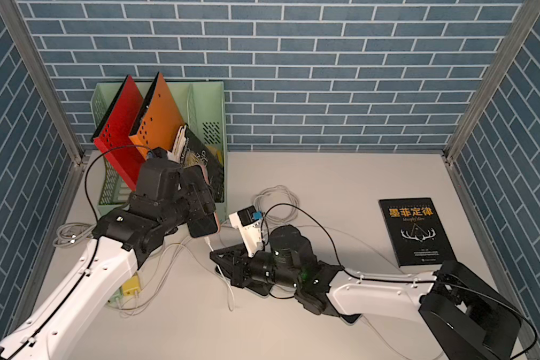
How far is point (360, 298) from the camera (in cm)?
59.7
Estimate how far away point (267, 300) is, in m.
0.928
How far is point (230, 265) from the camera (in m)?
0.803
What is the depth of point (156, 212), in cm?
59.1
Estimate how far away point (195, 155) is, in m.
0.998
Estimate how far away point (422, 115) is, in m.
1.167
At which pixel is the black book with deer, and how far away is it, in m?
(418, 217), 1.062 m
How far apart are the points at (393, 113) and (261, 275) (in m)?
0.691
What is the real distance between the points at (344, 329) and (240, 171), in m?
0.521
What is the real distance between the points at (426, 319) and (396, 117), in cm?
80.7
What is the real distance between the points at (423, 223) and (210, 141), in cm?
64.0
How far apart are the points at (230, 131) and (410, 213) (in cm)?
56.9
